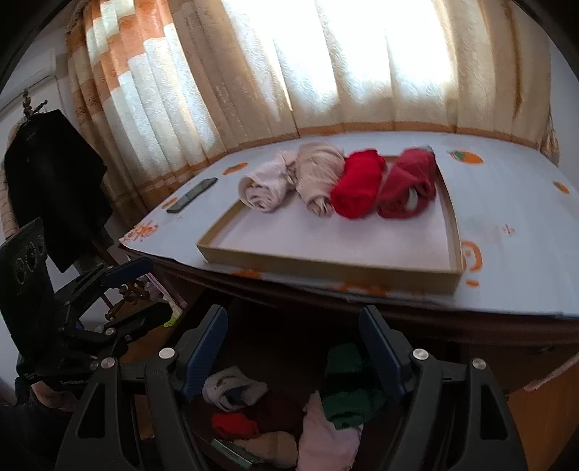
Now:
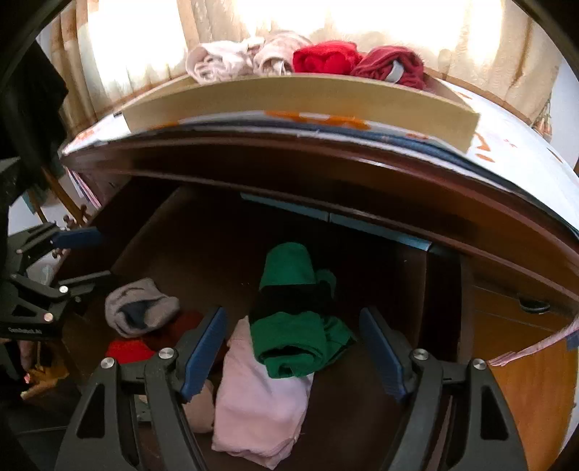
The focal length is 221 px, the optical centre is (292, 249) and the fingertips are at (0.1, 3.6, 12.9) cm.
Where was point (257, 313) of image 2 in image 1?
[325, 392]
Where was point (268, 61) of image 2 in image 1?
[311, 200]
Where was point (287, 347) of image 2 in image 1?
[346, 412]
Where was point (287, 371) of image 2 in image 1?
[346, 425]
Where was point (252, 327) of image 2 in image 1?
[323, 401]
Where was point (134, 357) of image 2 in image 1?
[237, 425]
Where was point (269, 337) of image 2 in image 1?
[335, 407]
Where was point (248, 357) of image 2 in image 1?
[321, 419]
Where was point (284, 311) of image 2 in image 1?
[344, 391]
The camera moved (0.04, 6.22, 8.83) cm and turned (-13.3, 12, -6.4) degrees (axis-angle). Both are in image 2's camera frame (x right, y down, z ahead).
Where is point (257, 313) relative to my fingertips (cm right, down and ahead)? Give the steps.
Same point in image 1: (325, 392)
Lens distortion: too large to triangulate
Depth: about 16.2 cm
Right of the camera: about -2.6 cm
Down from the camera: about 4.9 cm
Offset = (right, down, depth) - fingertips = (-2.6, 4.9, 16.2) - (0.1, 3.6, 12.9) = (-2.7, 1.3, 3.3) cm
Between the fingers? no
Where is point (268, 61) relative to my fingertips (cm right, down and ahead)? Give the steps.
Same point in image 1: (311, 200)
Lens distortion: too large to triangulate
Depth: about 16.2 cm
Right of the camera: about -2.4 cm
Down from the camera: about -18.8 cm
Offset = (right, down, depth) - fingertips = (-2.4, -18.8, 16.2) - (0.1, 3.6, 12.9) = (-2.5, -22.4, 3.3) cm
Between the fingers? no
